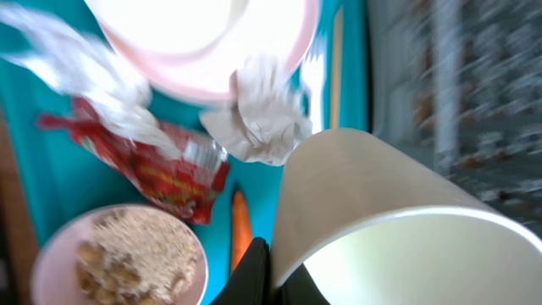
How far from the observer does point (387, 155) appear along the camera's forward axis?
0.104m

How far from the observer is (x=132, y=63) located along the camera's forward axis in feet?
0.689

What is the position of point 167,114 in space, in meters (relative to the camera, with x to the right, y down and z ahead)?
(-0.092, -0.034, 0.242)

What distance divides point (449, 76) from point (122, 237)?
287mm

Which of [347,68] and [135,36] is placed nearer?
[135,36]

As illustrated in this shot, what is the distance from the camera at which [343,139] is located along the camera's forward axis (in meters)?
0.125

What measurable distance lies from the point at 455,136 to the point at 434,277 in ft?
0.465

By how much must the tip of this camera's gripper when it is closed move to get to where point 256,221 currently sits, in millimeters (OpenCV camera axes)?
(-15, 35, 185)

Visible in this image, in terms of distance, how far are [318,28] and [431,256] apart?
0.736ft

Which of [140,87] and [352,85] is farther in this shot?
[352,85]

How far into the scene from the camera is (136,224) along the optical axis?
0.233 m

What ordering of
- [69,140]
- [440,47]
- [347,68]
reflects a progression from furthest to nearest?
[347,68]
[69,140]
[440,47]

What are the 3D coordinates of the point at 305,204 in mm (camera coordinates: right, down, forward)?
(11, 16, 88)

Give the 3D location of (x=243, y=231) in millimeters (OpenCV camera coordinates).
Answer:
(-27, 74, 260)

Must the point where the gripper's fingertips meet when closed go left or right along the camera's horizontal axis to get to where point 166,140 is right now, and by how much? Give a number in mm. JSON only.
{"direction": "left", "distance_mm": 80}

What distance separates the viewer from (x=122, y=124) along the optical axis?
0.185 metres

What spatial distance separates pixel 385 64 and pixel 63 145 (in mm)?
286

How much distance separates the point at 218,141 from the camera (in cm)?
23.8

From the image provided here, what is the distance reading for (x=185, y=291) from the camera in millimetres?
239

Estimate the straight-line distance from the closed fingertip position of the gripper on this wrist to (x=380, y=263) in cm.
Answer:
5.9

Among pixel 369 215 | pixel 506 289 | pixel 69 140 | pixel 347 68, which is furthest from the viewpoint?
pixel 347 68

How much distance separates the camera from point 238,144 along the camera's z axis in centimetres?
23.5

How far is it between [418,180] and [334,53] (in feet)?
0.730

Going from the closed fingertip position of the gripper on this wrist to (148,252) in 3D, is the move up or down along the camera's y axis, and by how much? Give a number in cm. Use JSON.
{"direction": "down", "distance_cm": 5.0}

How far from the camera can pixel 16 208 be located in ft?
0.732

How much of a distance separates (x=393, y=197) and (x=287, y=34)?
0.218 meters
